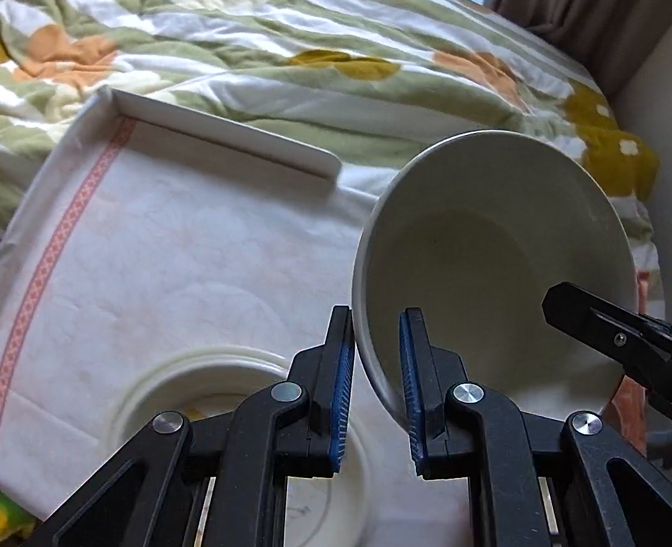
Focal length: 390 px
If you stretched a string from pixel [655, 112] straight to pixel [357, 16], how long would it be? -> 98.5 centimeters.
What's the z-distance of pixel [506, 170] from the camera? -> 13.9 centimeters.
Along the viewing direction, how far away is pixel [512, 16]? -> 104.2 centimeters.
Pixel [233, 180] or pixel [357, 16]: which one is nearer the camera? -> Pixel [233, 180].
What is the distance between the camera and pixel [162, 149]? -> 35.3 centimeters.
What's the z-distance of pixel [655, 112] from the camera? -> 84.7 centimeters.
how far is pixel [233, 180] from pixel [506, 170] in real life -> 27.9 centimeters.
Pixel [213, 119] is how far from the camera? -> 34.2 centimeters.
